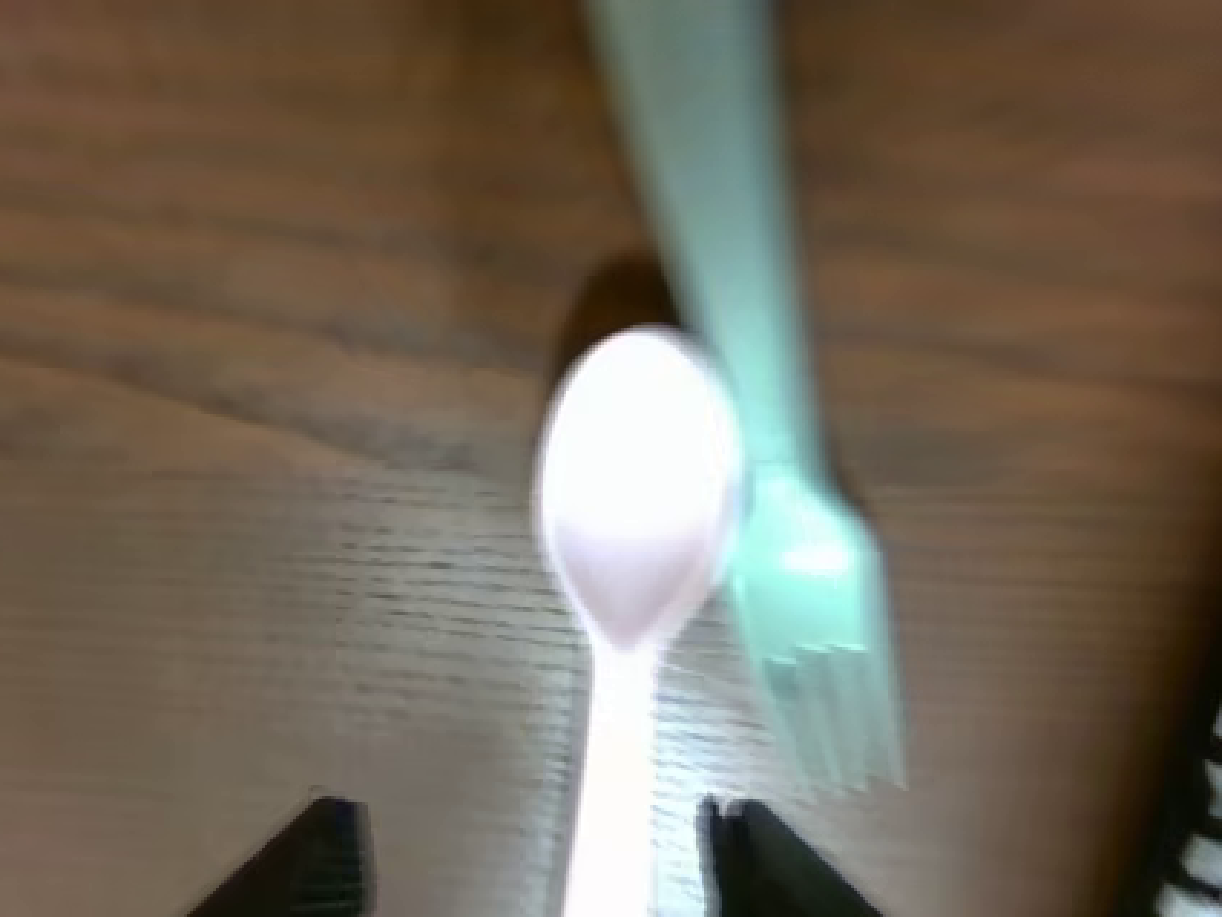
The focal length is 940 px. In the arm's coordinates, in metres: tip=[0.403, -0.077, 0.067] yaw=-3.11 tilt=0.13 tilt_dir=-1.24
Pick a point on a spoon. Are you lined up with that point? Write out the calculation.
Spoon: pixel (639, 444)
Going straight down, the gripper lands at: (538, 566)
Offset right in the image ≈ 0.016 m
Offset up in the image ≈ 0.026 m
Image right, in the arm's axes = (cos(yaw), sin(yaw)) = (cos(-3.11), sin(-3.11)) = (-1.000, -0.032)
Image up, in the arm's axes = (-sin(yaw), cos(yaw)) = (0.032, -1.000)
Move = offset right × image right + offset up × image up = 0.016 × (-1.000, -0.032) + 0.026 × (0.032, -1.000) = (-0.015, -0.027) m
Target = tip + move = (0.403, -0.077) + (-0.015, -0.027) = (0.388, -0.104) m
Distance to move = √((-0.015)² + (-0.027)²) = 0.031 m
Lined up (within 0.02 m)? 0.031 ≥ 0.02, so no
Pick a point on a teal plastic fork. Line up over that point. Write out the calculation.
Teal plastic fork: pixel (682, 47)
Going straight down, the gripper lands at: (538, 566)
Offset right in the image ≈ 0.021 m
Offset up in the image ≈ 0.084 m
Image right, in the arm's axes = (cos(yaw), sin(yaw)) = (cos(-3.11), sin(-3.11)) = (-1.000, -0.032)
Image up, in the arm's axes = (-sin(yaw), cos(yaw)) = (0.032, -1.000)
Move = offset right × image right + offset up × image up = 0.021 × (-1.000, -0.032) + 0.084 × (0.032, -1.000) = (-0.018, -0.085) m
Target = tip + move = (0.403, -0.077) + (-0.018, -0.085) = (0.385, -0.162) m
Distance to move = √((-0.018)² + (-0.085)²) = 0.087 m
Lined up before the move (within 0.02 m)? 0.087 ≥ 0.02, so no
